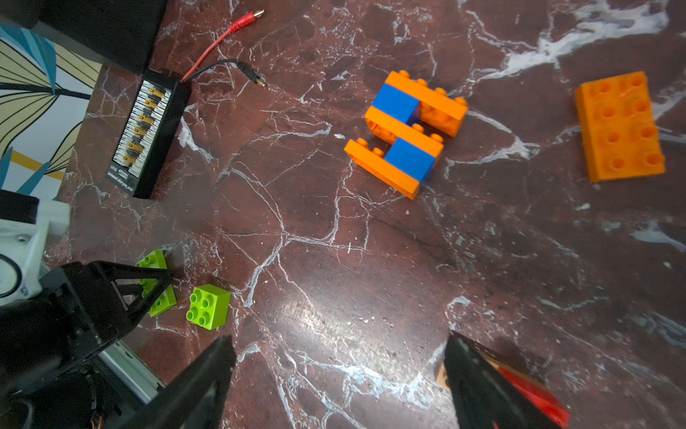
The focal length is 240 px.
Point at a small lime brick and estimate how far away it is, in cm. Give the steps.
Location: (207, 306)
Edges: (190, 303), (227, 311)
Span in pixels = sqrt((227 - 190)^2 + (311 - 303)^2) = 38 px
Actual span ≈ 3.7 cm
Distance = focal length * actual span / span in pixels = 240 * 3.7 / 38 = 23.4 cm
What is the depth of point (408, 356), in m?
0.193
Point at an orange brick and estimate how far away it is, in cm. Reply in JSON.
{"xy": [619, 126], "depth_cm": 15.6}
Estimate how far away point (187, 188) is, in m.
0.288
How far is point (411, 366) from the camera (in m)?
0.192
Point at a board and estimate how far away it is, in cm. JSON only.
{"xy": [148, 134], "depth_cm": 29.3}
